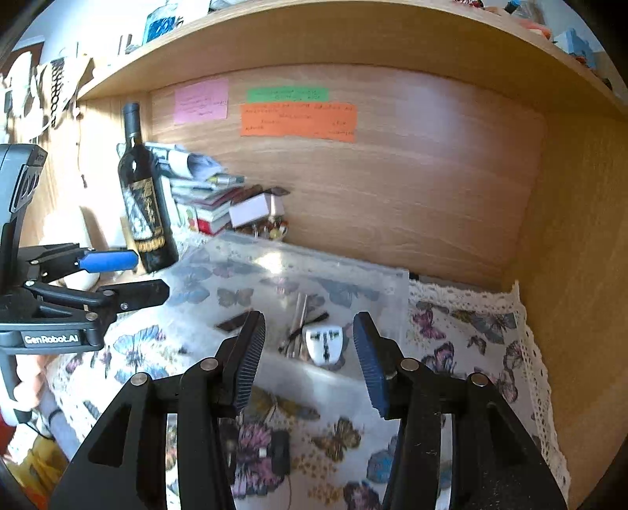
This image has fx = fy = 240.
When you look at this picture and think about how far things are from the camera, which would you say is nearer, the point at (505, 248) or the plug adapter @ (325, 345)? the plug adapter @ (325, 345)
what depth is the wine bottle @ (145, 208) at
I need it in m. approximately 0.304m
Need depth of the box @ (400, 310) from the camera. I need it in m. approximately 0.312m
Checking: how far is the point at (413, 78) from my camera right now? I need it in m. approximately 0.255m
At what distance from the camera does the point at (464, 206) appear? I need it in m. approximately 0.325m
Is the point at (313, 365) nearer the camera than the point at (445, 307), or is it the reverse? the point at (313, 365)
How far into the scene is the point at (272, 466), counting from the camera? I need it in m. approximately 0.144m
Say whether the point at (215, 193) is located less than 0.1m from the camera that shot this. no
